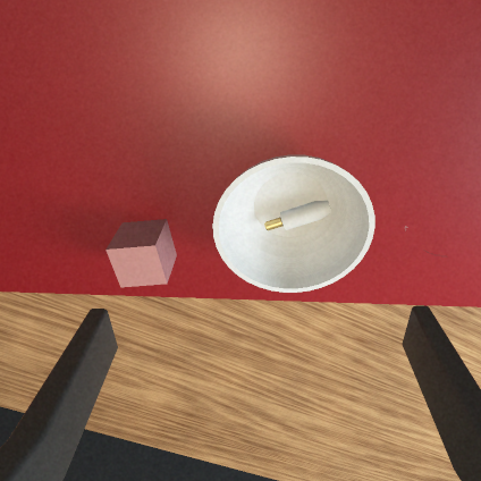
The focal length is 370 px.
fingertips → the cube:
0.135 meters
gripper-frame up/down to the spot at column 474, row 68:
Up 0.039 meters
end effector approach offset of the bowl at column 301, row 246:
0.124 meters
the plug left/right of gripper:
Right
the bowl lateral side vs the fingertips:
Right
fingertip plane to the spot at column 474, row 68:
0.130 meters
the spot at column 474, row 68 left/right of gripper:
Right
the plug along-axis offset from the gripper tips:
0.116 meters
